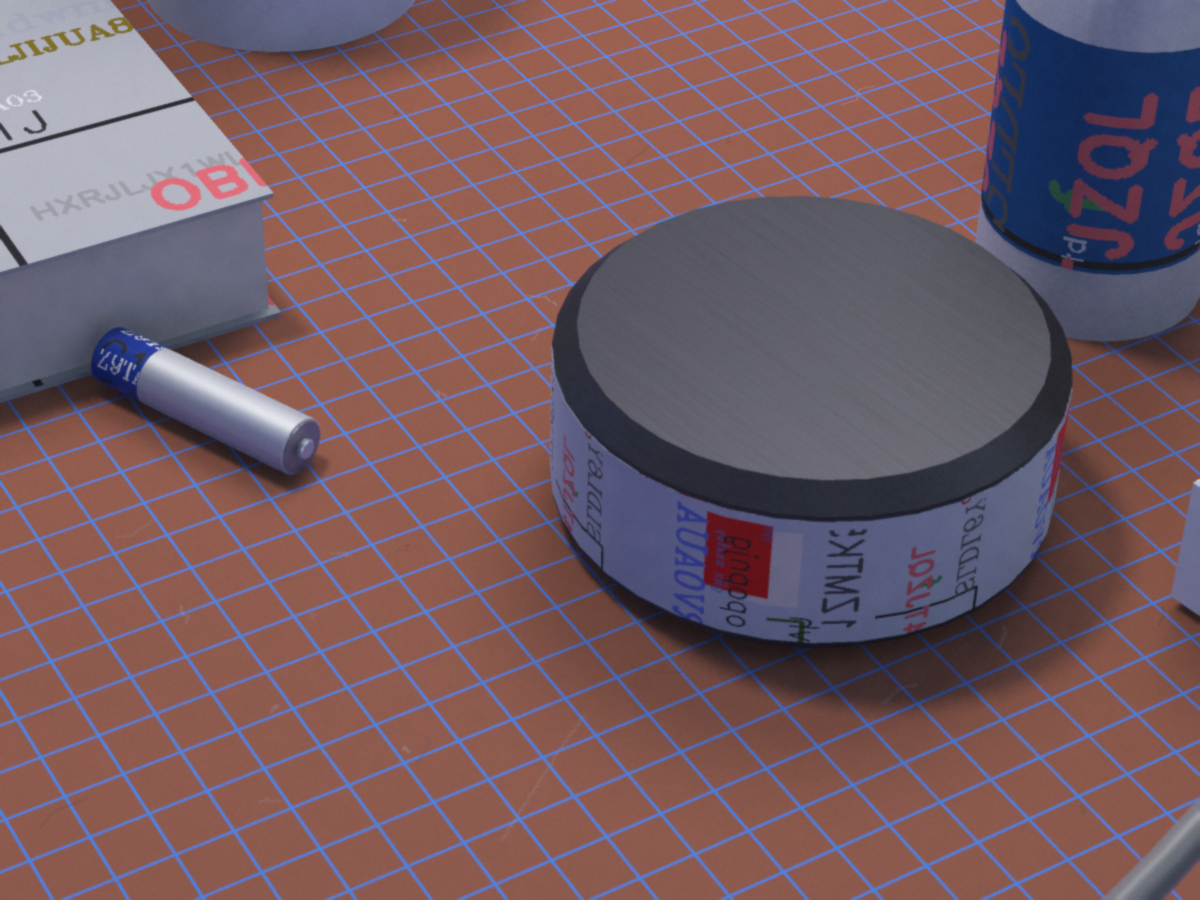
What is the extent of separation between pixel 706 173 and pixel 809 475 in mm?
140

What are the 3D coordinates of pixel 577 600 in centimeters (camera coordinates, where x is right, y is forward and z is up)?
(-0.4, 46.2, -2.4)

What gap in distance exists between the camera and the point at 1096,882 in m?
0.417

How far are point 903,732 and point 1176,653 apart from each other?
4.9 cm

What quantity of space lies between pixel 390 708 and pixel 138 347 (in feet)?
0.302

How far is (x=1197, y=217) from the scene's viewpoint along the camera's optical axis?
1.671ft

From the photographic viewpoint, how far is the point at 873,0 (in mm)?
613

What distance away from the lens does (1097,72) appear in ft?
1.591

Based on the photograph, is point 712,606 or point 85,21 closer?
point 712,606

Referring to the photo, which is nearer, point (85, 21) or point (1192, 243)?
point (1192, 243)

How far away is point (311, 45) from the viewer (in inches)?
23.31

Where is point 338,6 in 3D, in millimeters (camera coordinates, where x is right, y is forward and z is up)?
(-54, 589, 92)

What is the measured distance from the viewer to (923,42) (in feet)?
1.969

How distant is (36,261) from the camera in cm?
48.6

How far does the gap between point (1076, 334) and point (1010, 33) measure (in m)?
0.058

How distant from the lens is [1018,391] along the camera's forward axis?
1.477 ft

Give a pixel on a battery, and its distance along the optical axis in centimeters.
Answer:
(206, 400), 48.6 centimeters

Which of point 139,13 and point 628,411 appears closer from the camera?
point 628,411
